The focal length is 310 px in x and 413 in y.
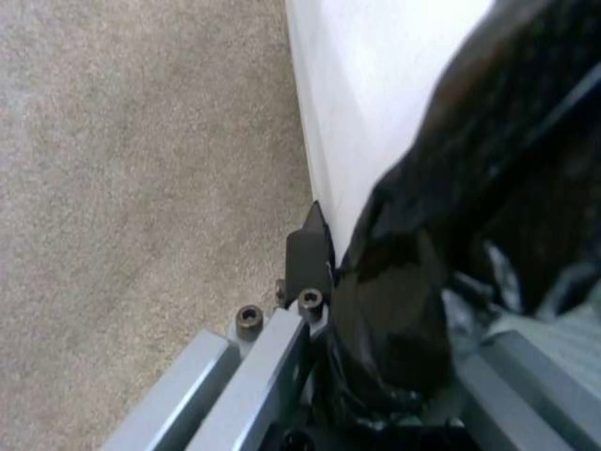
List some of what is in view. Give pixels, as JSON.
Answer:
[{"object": "white wall", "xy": [375, 94]}, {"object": "black bag", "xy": [401, 313]}]

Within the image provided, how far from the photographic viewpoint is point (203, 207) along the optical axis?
27.0cm

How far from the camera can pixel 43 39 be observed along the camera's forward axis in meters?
0.223

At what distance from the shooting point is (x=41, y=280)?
0.223m

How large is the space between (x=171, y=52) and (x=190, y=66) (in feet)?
0.055

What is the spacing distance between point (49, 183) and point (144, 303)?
3.77 inches

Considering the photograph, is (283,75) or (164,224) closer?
(164,224)

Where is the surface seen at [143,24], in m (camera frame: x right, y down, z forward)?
(-0.130, -0.125, 0.251)

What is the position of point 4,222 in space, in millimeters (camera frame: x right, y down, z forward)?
(-209, -2, 214)

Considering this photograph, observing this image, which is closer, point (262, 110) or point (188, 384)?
point (188, 384)

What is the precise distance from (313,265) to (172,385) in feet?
0.192

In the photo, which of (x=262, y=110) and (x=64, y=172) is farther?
(x=262, y=110)

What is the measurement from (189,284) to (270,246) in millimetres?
78

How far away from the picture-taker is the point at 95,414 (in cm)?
23.7

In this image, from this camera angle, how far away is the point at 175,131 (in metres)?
0.260

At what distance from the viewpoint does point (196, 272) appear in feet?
0.878

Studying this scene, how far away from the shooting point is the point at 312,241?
122mm

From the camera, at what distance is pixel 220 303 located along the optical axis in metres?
0.277
